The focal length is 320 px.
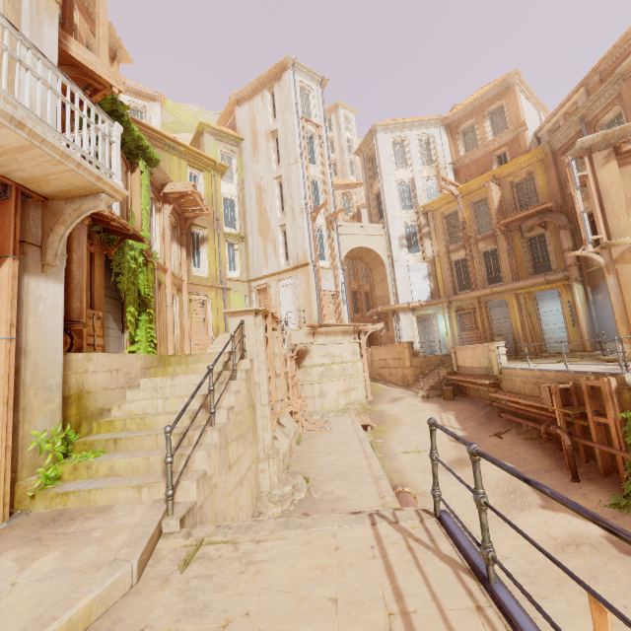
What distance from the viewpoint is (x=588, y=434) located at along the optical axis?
377 inches

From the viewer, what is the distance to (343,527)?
10.9ft

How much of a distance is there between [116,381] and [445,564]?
6318mm

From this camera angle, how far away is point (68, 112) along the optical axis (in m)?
4.19

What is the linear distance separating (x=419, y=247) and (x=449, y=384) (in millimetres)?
12652

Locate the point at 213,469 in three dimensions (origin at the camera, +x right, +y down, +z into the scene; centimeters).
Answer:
(-151, 229, 468)

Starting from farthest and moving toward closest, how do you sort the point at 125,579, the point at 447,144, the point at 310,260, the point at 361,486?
the point at 447,144 > the point at 310,260 > the point at 361,486 > the point at 125,579

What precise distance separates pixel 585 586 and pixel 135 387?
24.7ft

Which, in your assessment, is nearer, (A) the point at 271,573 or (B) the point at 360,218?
(A) the point at 271,573

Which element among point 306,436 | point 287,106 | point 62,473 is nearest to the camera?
point 62,473

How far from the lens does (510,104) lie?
77.7 feet

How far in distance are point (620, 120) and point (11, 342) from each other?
2443 centimetres

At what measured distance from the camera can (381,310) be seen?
1013 inches

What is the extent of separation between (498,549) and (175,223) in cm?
1914

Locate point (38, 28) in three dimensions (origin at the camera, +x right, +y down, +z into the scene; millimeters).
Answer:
(-4626, -4807, 5277)

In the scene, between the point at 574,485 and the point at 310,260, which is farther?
the point at 310,260

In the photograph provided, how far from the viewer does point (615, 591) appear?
19.5ft

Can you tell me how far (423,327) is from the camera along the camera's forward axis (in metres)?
27.9

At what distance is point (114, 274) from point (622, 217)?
1963 centimetres

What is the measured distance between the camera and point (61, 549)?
10.1 ft

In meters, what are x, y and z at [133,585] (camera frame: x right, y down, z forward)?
(-1.55, 2.30, 2.69)

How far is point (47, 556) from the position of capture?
298 centimetres
